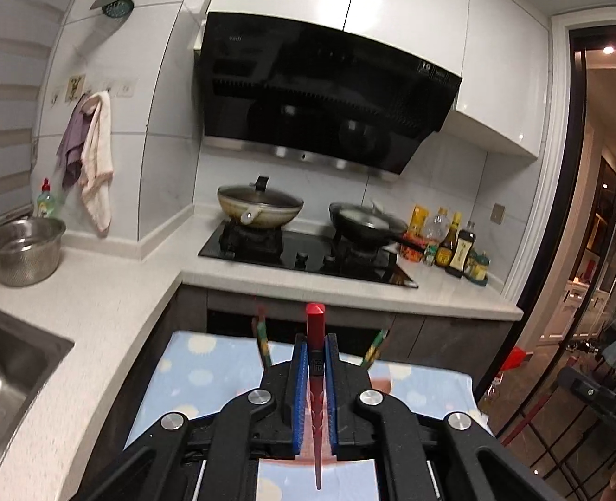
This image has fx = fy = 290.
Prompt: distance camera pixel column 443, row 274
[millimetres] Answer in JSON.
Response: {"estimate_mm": 1203}

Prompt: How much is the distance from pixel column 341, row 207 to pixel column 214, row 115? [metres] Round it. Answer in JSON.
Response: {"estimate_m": 0.64}

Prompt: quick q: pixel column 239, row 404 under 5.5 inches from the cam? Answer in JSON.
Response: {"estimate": true}

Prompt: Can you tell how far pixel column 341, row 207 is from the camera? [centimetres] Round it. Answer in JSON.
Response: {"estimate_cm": 110}

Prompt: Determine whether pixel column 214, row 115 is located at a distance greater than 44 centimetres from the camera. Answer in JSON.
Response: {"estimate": true}

